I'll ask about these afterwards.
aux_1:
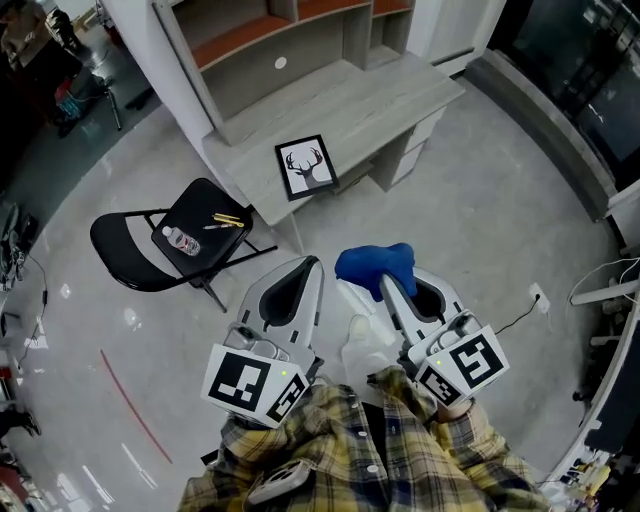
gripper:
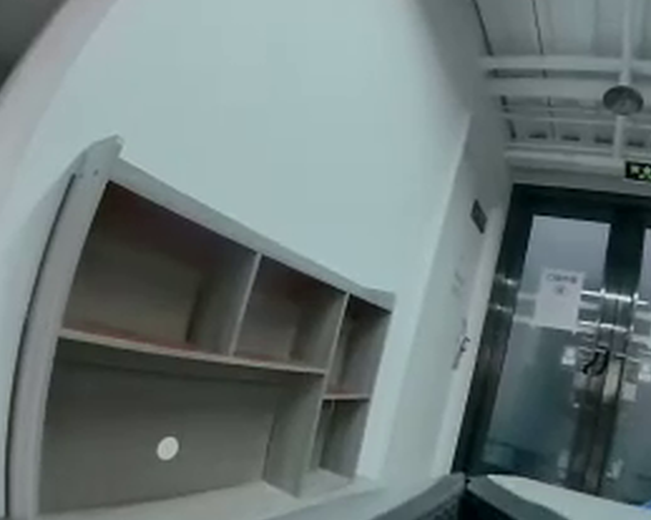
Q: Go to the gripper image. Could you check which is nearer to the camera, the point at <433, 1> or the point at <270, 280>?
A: point at <270, 280>
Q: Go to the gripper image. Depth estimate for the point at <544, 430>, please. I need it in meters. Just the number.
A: 2.16
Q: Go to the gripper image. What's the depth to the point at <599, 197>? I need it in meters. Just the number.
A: 2.34
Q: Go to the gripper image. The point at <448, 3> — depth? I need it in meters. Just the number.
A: 1.47
